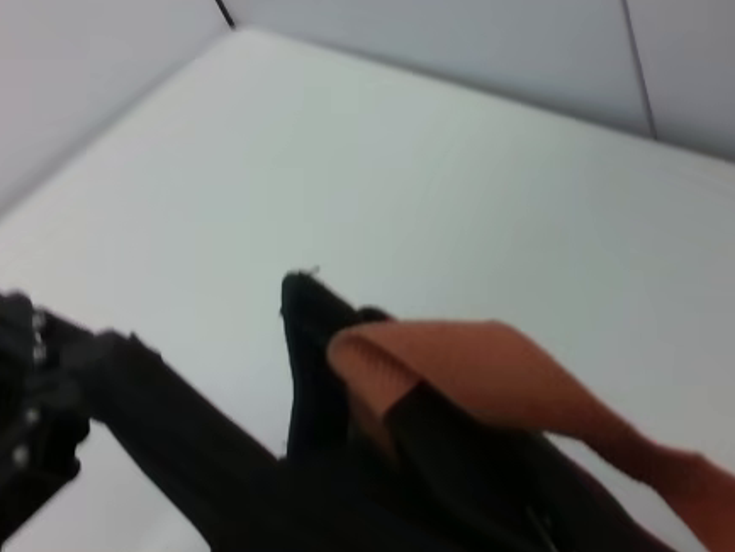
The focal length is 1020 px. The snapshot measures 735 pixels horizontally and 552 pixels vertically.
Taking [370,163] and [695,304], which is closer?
[695,304]

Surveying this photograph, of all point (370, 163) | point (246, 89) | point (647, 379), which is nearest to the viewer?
point (647, 379)

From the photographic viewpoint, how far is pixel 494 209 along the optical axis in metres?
0.588

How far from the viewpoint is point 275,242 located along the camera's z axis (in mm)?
642

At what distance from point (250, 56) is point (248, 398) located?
354 mm

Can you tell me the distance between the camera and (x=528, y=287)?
53.6 cm

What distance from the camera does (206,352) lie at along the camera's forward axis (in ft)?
1.953

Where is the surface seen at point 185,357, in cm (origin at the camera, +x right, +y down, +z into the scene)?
(-10.4, 4.7, 59.8)

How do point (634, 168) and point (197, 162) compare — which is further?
point (197, 162)

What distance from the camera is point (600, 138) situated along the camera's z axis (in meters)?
0.598

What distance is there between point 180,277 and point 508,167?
216 mm

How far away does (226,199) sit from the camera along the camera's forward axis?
0.693 metres

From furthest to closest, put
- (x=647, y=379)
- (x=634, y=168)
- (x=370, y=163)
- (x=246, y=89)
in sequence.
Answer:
(x=246, y=89) → (x=370, y=163) → (x=634, y=168) → (x=647, y=379)

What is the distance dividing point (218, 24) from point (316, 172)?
0.868ft

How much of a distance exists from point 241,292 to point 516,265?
0.171 metres

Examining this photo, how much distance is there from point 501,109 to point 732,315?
23.2 centimetres

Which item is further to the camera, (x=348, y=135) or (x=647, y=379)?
(x=348, y=135)

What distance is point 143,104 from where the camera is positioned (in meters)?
0.825

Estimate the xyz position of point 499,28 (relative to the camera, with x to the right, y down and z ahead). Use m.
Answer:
(0.080, -0.150, 0.615)

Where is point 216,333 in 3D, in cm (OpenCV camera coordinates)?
(-8.7, 3.3, 60.3)

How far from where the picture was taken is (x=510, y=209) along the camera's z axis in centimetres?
58.3

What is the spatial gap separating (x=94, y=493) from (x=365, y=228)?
0.693 ft

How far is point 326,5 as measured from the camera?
2.453 ft
